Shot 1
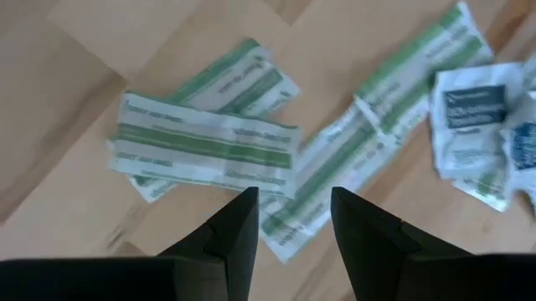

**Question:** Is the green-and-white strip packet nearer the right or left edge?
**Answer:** left

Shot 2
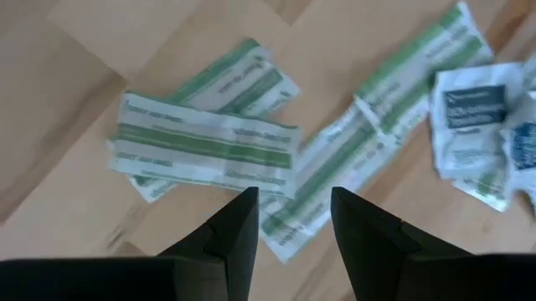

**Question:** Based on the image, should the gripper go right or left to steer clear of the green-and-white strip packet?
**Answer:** right

